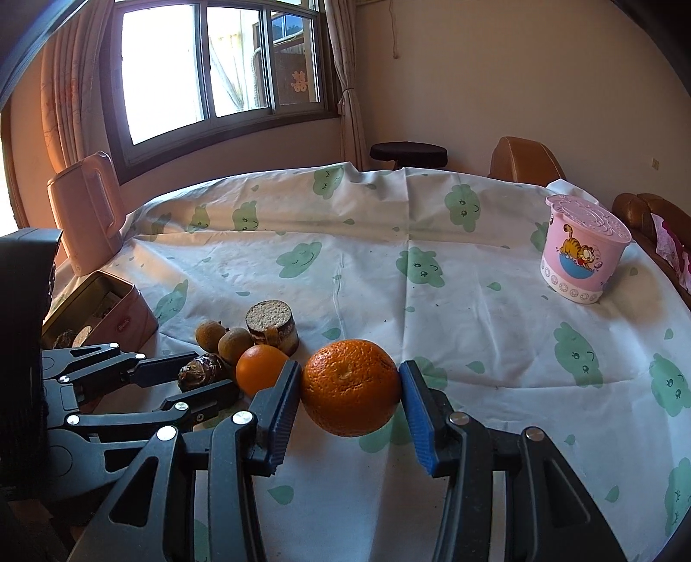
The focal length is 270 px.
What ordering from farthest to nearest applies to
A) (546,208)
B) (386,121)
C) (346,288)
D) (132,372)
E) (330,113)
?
(386,121)
(330,113)
(546,208)
(346,288)
(132,372)

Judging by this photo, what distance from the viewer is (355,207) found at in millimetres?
301

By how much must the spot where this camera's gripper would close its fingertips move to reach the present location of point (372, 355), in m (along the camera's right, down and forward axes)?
(0.009, -0.012, -0.018)

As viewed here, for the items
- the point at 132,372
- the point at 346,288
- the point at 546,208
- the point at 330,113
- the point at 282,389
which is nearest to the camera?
the point at 282,389

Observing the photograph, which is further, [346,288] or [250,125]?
[250,125]

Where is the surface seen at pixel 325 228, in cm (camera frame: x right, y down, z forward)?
(-2.8, -8.3, 31.1)

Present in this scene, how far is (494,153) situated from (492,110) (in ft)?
2.083

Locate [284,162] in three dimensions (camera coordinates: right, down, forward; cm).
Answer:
(-43.7, -92.1, 160.9)

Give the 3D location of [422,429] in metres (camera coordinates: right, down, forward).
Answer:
(0.024, 0.042, 0.076)

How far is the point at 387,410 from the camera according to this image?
0.103 m

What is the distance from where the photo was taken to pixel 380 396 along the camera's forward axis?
10.1cm

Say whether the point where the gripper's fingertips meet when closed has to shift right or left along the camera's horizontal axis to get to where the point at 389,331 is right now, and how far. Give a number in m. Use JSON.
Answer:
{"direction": "right", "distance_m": 0.028}

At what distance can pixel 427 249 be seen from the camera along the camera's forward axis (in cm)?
27.1

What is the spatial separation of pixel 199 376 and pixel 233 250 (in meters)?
0.199

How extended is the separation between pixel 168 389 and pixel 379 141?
2540 millimetres

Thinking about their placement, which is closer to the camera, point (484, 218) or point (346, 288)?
point (346, 288)

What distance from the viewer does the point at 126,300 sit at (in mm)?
170

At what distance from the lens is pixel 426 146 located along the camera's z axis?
69.44 inches

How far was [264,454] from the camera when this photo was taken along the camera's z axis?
0.063 metres

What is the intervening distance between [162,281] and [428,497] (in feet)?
1.089

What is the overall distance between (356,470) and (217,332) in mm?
132

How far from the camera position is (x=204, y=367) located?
147mm

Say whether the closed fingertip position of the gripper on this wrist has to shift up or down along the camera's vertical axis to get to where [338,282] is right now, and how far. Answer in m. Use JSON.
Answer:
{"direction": "up", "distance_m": 0.050}

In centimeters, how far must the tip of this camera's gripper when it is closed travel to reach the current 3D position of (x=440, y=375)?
6.2

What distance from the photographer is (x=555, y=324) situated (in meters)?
0.176

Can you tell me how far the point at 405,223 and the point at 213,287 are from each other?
0.220 m

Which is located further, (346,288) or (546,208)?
(546,208)
